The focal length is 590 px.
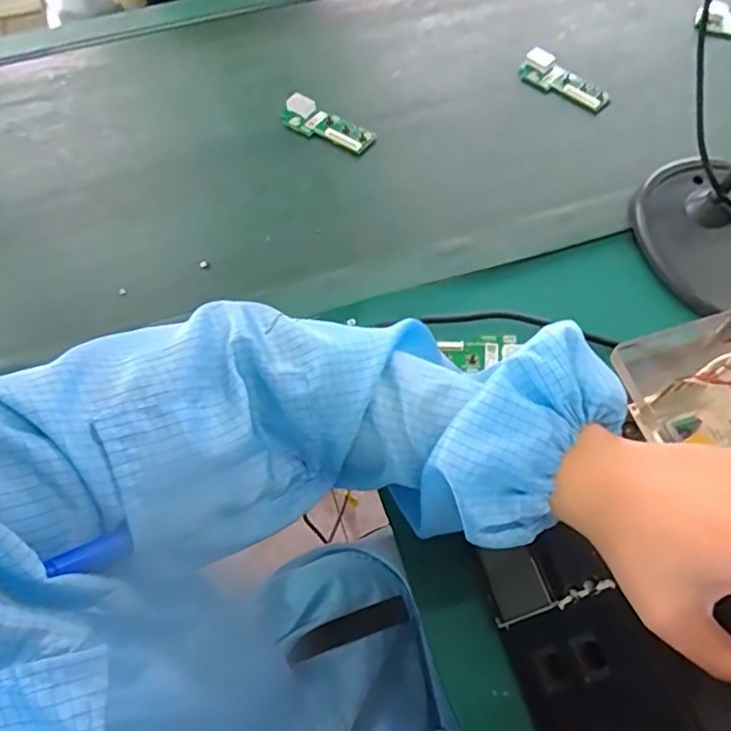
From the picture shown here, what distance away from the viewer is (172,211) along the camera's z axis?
1.862ft

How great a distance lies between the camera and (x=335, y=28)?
0.690 meters

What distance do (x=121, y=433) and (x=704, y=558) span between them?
25.3 centimetres

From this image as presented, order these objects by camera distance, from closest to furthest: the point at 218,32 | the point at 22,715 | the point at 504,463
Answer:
the point at 22,715 → the point at 504,463 → the point at 218,32

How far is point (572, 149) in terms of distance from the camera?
1.966ft

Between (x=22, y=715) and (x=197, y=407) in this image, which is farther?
(x=197, y=407)

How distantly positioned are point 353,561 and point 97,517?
0.370 metres

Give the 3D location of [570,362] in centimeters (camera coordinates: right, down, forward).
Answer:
(9.9, 0.0, 27.8)

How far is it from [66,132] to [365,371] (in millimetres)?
511

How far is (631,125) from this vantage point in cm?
61.4

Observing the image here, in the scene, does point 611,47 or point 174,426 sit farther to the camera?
point 611,47

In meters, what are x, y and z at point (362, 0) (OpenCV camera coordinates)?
(-0.001, -0.419, 0.727)

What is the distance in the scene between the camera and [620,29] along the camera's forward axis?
26.99 inches

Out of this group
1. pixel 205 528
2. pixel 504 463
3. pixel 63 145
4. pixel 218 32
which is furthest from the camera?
pixel 218 32

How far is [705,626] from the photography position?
0.788 ft

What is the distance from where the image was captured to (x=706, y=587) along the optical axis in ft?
0.773

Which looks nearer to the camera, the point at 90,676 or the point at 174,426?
the point at 90,676

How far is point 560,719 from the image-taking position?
32.9 cm

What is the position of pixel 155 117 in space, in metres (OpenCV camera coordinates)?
(-0.216, -0.253, 0.645)

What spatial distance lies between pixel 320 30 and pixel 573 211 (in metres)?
0.364

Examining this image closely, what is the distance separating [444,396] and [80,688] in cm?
19.9

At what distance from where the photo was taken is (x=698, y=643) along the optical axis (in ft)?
0.795

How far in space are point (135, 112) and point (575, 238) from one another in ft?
1.531
